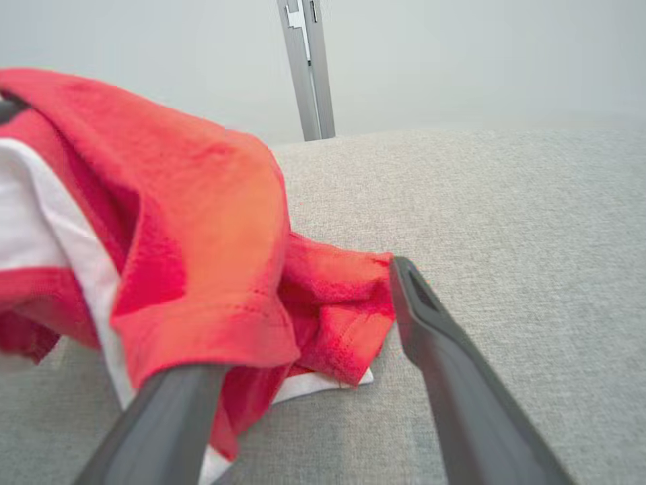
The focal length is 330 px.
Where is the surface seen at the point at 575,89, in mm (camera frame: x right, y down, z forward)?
(511, -309, 669)

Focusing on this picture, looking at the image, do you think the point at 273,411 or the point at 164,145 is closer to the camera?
the point at 164,145

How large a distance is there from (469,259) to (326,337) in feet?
0.37

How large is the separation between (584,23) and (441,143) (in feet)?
1.69

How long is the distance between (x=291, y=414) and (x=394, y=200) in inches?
7.28

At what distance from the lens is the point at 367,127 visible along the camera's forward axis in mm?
743

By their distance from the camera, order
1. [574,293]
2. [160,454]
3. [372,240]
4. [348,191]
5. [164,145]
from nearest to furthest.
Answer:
[160,454], [164,145], [574,293], [372,240], [348,191]

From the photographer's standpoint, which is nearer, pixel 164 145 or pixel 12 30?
pixel 164 145

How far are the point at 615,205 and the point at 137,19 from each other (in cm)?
79.8

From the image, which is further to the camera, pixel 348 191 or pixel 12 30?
pixel 12 30

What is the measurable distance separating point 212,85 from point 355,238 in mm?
607

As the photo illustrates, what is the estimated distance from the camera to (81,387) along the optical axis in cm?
18.7

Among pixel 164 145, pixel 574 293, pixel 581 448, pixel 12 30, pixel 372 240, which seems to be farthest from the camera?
pixel 12 30

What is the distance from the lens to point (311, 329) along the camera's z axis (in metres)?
0.17

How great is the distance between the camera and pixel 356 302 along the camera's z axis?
0.609 ft

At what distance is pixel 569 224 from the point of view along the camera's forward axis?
9.29 inches

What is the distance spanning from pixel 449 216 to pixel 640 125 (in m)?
0.29

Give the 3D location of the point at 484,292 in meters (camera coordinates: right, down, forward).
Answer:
(0.096, 0.030, 0.200)

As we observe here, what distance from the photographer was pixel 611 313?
18.1cm

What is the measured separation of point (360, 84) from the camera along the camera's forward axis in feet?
2.26

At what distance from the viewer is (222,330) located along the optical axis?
7.5 centimetres

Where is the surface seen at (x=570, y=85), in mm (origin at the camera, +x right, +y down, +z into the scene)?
(499, -315, 667)

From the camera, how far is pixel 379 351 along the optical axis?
0.17 m
